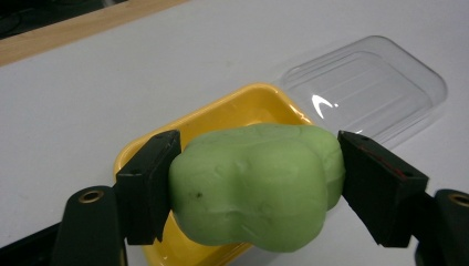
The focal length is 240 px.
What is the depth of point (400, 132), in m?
0.206
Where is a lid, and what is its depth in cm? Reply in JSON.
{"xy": [365, 90], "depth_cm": 23.0}
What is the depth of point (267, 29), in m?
0.276
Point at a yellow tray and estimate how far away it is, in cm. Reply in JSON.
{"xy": [258, 103], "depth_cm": 18.9}
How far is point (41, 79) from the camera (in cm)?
22.9
